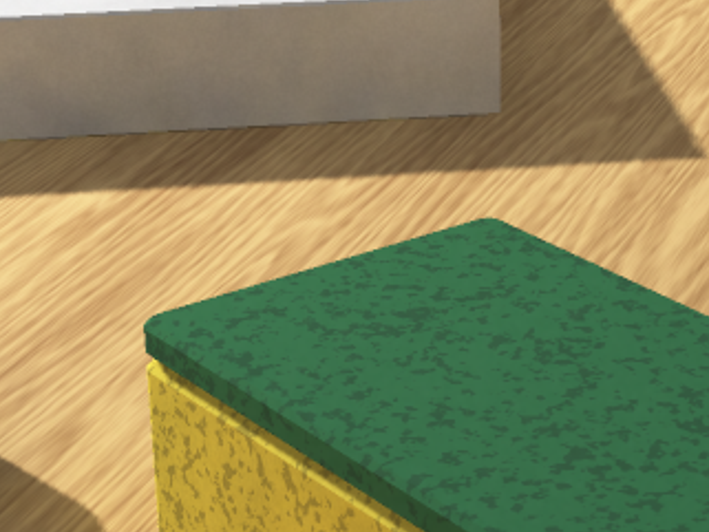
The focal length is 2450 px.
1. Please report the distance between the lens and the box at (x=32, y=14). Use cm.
Close to 55.4 cm.
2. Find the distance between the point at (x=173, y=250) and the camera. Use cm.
Around 50.0 cm.
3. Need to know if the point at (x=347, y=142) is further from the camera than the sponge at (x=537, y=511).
yes
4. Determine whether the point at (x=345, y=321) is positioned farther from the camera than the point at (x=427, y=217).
no
